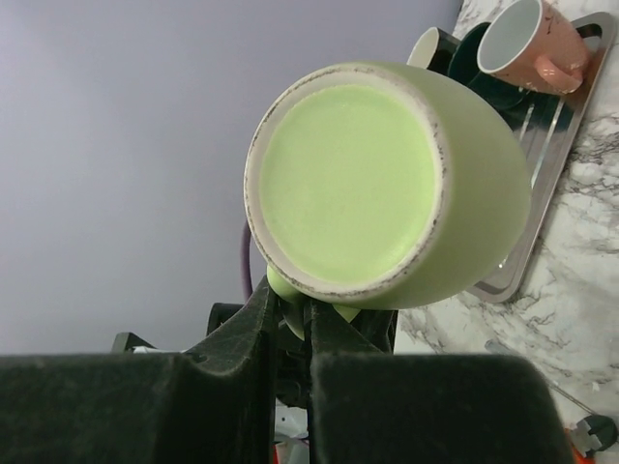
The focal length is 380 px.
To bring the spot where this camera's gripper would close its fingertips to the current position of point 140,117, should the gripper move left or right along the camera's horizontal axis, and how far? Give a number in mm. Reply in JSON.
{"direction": "left", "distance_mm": 299}

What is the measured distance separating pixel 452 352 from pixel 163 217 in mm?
550

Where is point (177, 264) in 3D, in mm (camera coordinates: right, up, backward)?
(-265, -58, -743)

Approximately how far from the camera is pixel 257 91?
709 mm

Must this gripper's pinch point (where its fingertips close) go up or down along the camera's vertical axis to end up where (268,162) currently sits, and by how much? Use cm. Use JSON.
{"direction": "up", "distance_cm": 3.7}

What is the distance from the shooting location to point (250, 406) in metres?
0.07

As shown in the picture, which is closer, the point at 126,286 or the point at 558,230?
the point at 558,230

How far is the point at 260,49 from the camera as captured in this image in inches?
27.31

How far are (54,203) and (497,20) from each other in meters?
0.73

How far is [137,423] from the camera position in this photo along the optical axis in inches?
1.28

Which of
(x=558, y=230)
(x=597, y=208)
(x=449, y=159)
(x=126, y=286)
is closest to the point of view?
(x=449, y=159)

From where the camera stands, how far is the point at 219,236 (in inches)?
29.62

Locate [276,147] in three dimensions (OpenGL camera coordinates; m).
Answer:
(-0.009, 0.021, -0.092)

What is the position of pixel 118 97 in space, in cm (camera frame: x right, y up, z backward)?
(-33.7, 23.9, -65.2)

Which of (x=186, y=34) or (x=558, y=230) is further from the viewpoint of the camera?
(x=186, y=34)

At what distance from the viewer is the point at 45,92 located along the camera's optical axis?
623mm

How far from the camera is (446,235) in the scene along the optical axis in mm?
82

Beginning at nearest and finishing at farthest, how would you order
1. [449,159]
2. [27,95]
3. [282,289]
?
[449,159], [282,289], [27,95]

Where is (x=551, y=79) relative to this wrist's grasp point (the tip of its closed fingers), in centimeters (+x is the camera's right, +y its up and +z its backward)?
(24.6, 17.5, -22.7)

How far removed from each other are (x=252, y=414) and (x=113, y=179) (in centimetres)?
71.7

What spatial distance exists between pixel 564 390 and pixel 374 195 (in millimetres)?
394

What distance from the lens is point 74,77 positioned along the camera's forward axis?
0.63 metres

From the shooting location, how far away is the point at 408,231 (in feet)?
0.27

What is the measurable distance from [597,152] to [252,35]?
57.2 centimetres

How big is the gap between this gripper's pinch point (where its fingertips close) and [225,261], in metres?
0.64

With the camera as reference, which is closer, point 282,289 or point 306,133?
point 306,133

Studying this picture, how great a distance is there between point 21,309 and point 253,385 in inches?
32.44
